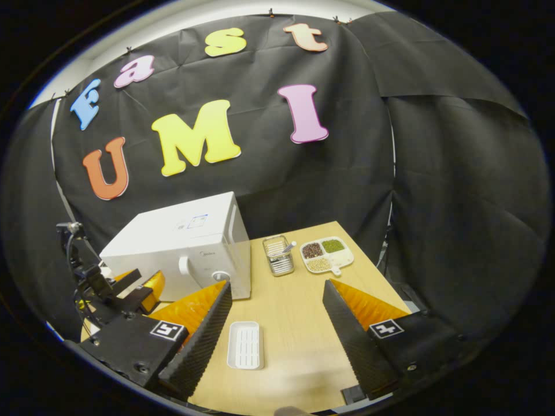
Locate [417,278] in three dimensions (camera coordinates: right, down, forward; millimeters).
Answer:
(826, 458, 783)

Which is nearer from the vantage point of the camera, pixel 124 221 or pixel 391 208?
pixel 124 221

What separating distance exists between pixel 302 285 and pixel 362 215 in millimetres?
613

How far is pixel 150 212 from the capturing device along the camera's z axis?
0.604 m

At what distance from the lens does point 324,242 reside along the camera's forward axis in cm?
65.4

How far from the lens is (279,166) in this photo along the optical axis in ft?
2.555

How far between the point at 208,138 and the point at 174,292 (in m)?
0.665

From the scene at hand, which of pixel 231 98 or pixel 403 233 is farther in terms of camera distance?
pixel 403 233

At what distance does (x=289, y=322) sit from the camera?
0.377 metres

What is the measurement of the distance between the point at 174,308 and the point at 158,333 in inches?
1.41

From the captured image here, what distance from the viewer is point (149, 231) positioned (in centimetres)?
44.5

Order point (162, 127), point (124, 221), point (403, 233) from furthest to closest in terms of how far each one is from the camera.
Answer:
point (403, 233), point (124, 221), point (162, 127)

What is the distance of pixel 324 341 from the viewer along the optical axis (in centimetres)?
30.2

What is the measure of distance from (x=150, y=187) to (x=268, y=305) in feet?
2.425

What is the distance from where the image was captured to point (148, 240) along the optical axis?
1.302ft

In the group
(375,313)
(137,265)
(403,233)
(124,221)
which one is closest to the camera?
(375,313)

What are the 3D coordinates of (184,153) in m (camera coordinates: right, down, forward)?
(-0.396, -0.265, 0.692)

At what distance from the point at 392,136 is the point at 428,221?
516mm

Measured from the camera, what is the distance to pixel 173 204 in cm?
75.4

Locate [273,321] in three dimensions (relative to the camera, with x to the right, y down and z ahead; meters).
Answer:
(-0.008, 0.322, 0.385)

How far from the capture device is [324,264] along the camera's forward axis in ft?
1.800

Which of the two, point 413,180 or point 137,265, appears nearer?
point 137,265

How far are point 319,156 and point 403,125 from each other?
47.7 centimetres
